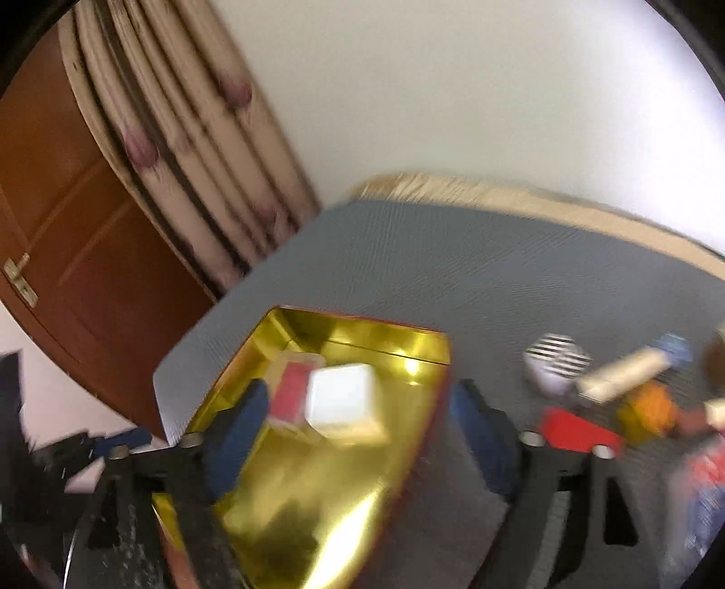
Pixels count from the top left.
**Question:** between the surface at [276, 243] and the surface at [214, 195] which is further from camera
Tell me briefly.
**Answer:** I'd go with the surface at [276, 243].

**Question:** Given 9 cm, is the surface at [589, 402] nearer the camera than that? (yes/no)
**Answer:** No.

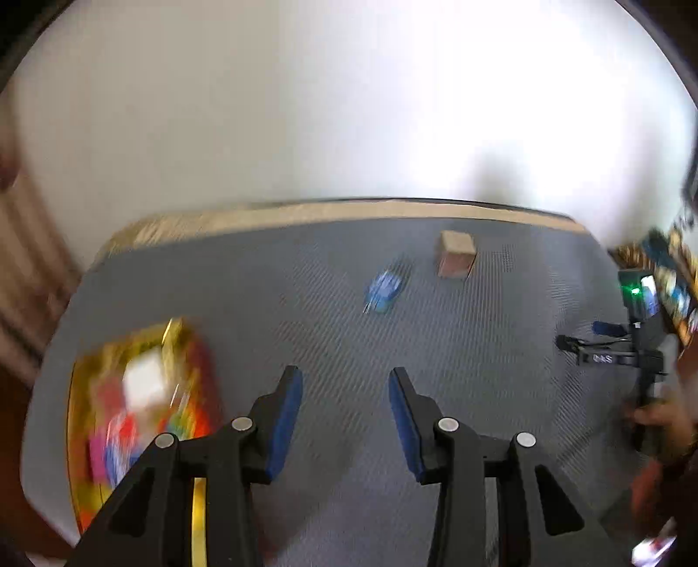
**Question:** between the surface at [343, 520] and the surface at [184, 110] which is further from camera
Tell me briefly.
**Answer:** I'd go with the surface at [184, 110].

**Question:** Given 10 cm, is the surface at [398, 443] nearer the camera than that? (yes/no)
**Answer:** No.

